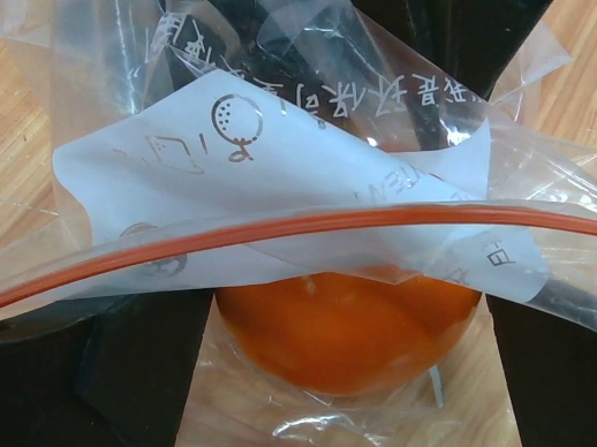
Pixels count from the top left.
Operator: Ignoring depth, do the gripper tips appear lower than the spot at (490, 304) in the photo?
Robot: no
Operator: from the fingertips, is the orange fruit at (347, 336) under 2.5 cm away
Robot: no
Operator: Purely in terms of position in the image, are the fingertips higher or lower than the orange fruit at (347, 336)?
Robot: higher
